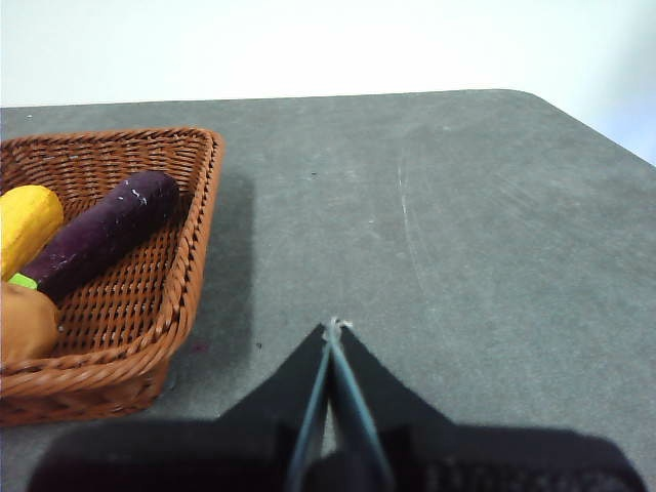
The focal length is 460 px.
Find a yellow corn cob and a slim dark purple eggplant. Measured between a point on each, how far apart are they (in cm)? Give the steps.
Yellow corn cob: pixel (31, 209), depth ≈ 32.7 cm
Slim dark purple eggplant: pixel (135, 209), depth ≈ 33.4 cm
Difference in the image plane ≈ 7.0 cm
Depth difference = 33.4 - 32.7 = 0.7 cm
Total distance = √(difference in the image plane² + depth difference²) = √(7.0² + 0.7²) = 7.0 cm
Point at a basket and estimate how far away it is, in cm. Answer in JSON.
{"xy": [126, 322], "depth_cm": 28.7}
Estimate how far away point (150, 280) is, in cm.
32.1
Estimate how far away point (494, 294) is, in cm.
33.2
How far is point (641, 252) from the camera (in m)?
0.376
